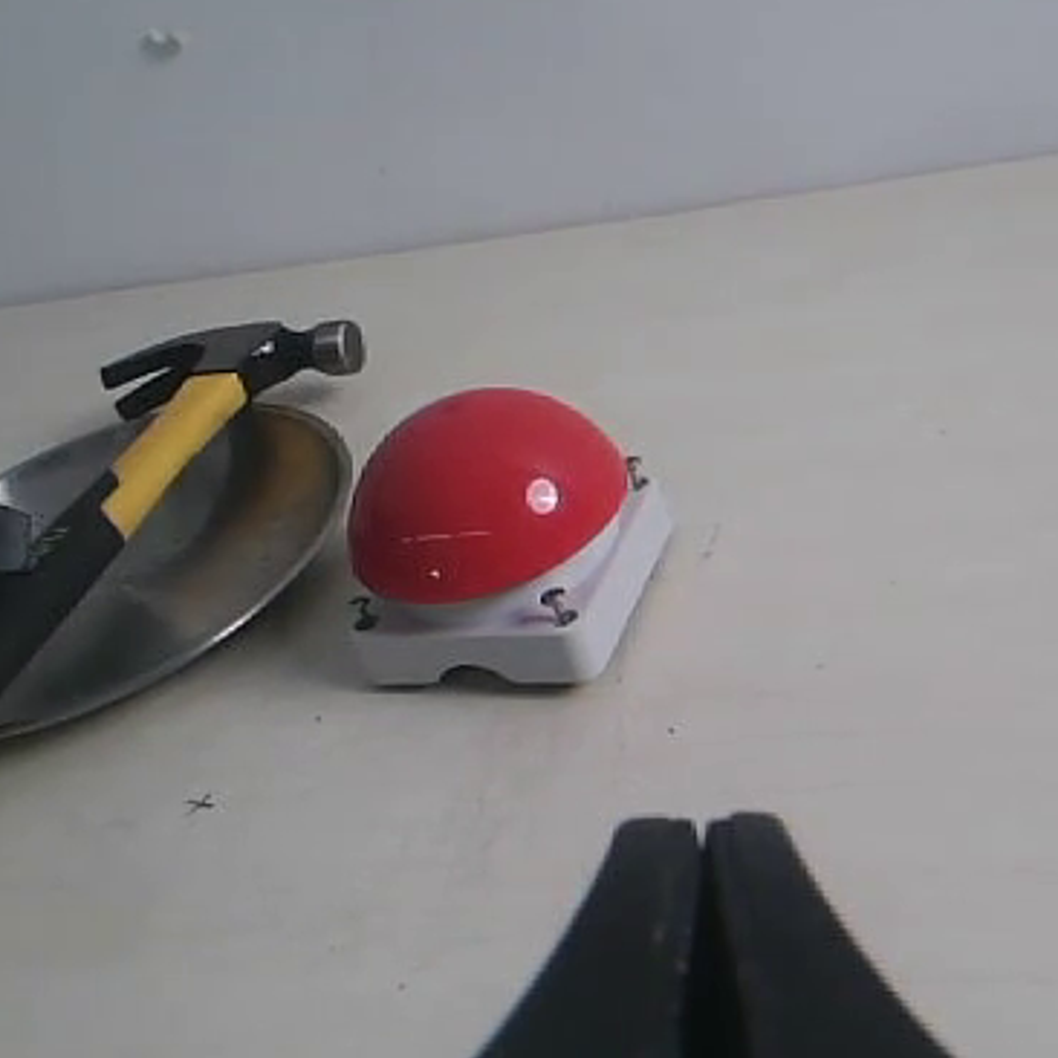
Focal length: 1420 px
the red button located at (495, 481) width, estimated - 8.9 centimetres
